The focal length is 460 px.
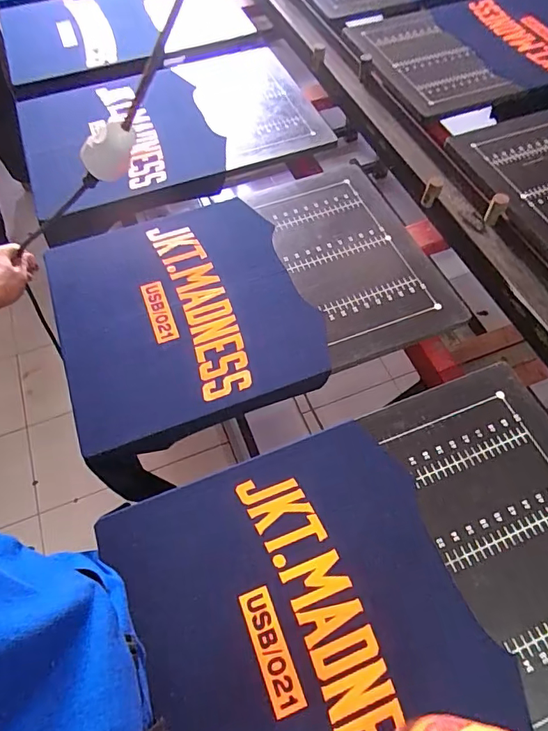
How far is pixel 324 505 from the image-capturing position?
0.577 meters

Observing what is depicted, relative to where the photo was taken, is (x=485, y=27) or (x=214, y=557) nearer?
(x=214, y=557)

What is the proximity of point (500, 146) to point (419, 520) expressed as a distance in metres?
0.812

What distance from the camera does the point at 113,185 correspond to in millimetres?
909

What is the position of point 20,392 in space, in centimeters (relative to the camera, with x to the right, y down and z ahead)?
(-95.5, 10.1, 174.2)

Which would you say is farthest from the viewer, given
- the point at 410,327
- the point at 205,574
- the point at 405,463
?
the point at 410,327

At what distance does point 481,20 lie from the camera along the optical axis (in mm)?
1233

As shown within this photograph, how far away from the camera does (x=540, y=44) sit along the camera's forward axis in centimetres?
115.0

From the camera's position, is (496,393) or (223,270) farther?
(223,270)

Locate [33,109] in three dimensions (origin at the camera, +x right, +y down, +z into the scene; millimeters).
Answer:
(-591, -629, 1131)

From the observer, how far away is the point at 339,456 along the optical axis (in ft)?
1.992

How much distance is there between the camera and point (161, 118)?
3.654 ft

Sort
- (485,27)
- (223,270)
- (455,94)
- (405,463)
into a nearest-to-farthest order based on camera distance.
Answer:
(405,463)
(223,270)
(455,94)
(485,27)

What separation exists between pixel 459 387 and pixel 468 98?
0.775m

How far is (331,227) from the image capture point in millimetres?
826

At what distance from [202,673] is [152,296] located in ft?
1.719

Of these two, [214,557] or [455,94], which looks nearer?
[214,557]

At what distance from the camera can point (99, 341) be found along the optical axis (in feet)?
2.297

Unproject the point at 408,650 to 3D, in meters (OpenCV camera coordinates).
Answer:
(0.144, 0.305, 0.498)

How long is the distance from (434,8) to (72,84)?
1.006 meters

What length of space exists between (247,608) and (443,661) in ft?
0.705

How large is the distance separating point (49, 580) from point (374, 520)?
1.176 feet

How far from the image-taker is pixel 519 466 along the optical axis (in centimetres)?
59.7
